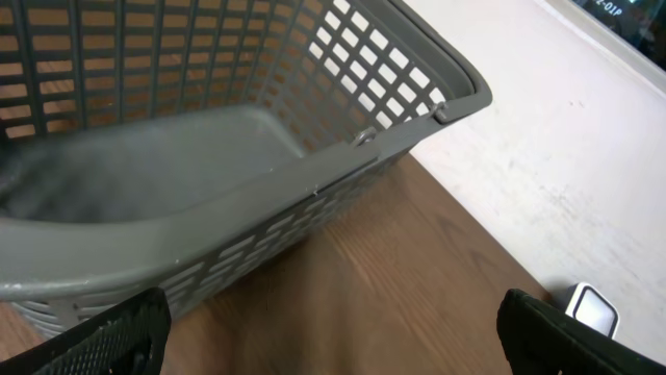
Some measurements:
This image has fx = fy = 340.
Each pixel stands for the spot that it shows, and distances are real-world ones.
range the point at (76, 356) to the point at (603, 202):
28.4 in
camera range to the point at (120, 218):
13.5 in
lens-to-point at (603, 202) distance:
22.6 in
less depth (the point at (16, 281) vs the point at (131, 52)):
the point at (16, 281)
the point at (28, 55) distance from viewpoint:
11.1 in
